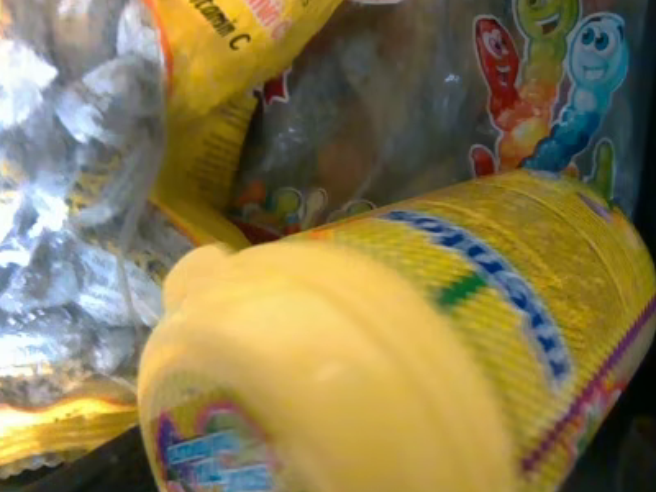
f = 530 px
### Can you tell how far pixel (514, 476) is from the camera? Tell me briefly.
Somewhere near 2.4 inches.

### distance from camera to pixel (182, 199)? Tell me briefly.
5.0 inches.

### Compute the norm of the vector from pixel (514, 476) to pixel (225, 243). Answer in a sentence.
It's about 3.1 inches.

